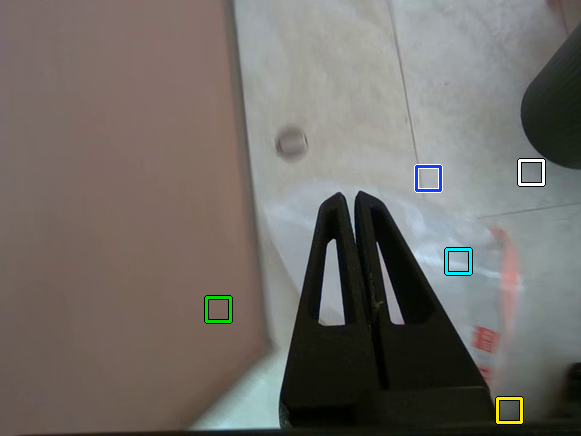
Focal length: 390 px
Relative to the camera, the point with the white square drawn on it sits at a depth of 26.4 in.
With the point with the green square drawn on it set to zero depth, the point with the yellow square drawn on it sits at 4.9 in.
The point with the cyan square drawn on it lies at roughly 22.0 in from the camera.
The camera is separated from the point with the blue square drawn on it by 27.4 in.
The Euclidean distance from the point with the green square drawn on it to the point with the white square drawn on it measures 22.7 in.
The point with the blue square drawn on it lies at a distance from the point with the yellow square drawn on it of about 16.2 in.
